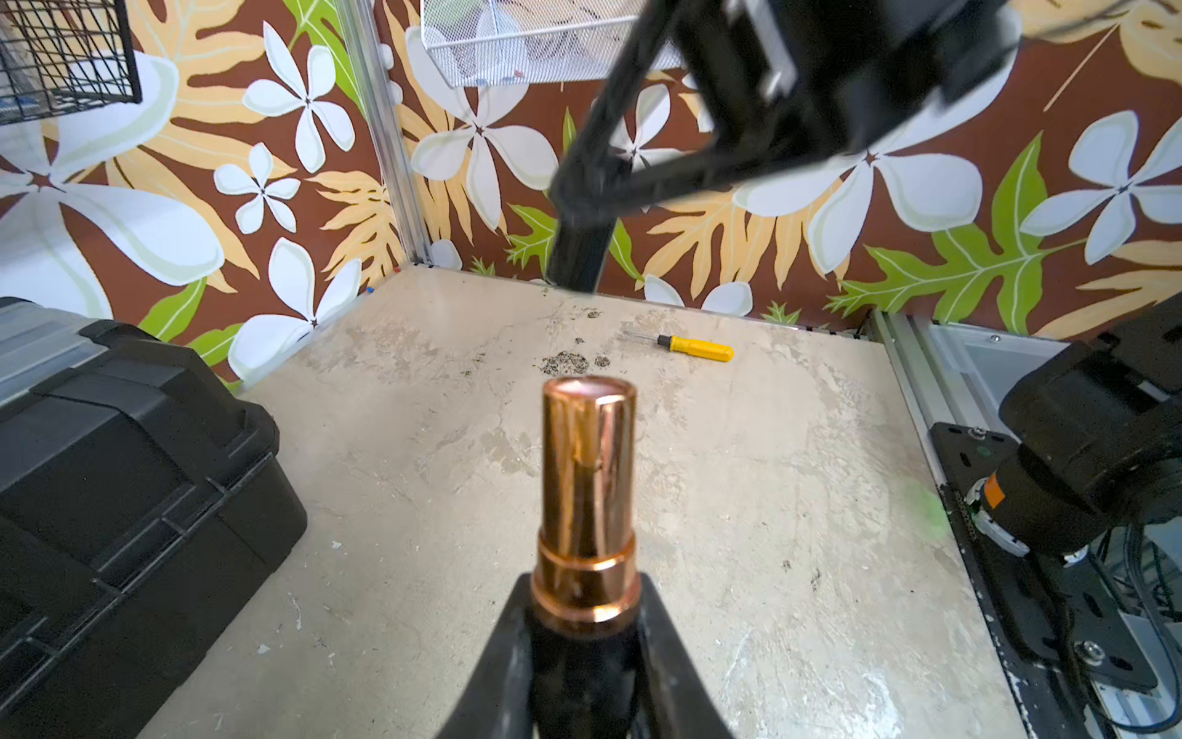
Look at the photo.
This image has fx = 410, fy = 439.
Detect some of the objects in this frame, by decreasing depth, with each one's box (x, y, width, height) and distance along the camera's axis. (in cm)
yellow screwdriver: [623, 329, 111, 33], 50.4 cm
white wire basket: [420, 0, 260, 87], 43.6 cm

